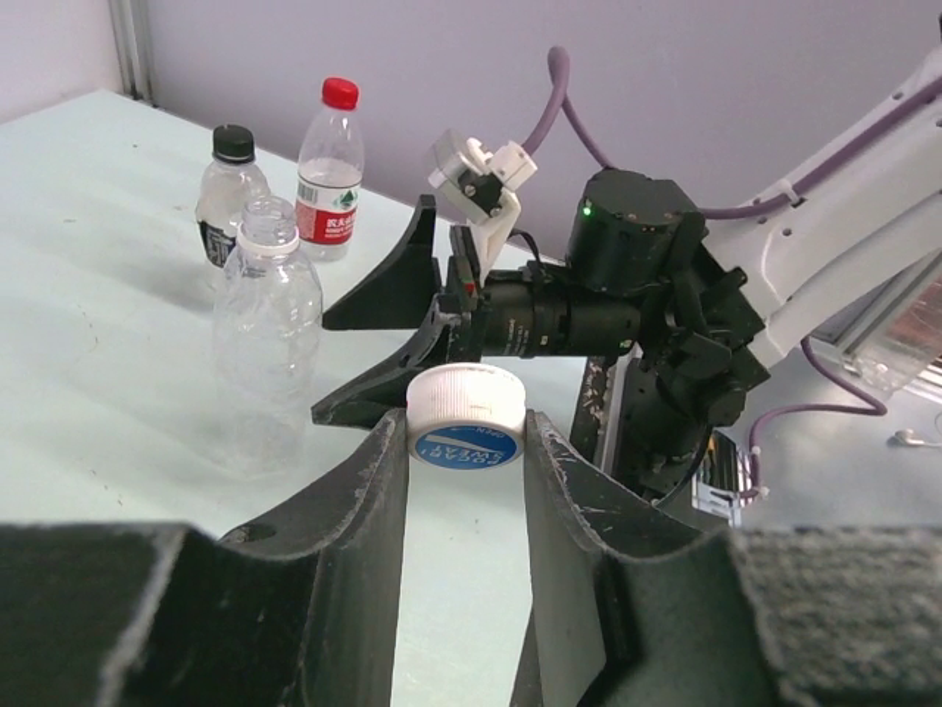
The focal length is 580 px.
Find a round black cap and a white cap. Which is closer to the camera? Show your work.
Round black cap: at (233, 143), depth: about 43.8 cm
White cap: at (465, 408), depth: about 13.0 cm
Compare the depths: 13.0 < 43.8
Closer: white cap
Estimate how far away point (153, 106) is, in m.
0.816
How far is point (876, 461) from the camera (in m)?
0.601
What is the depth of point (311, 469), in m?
0.432
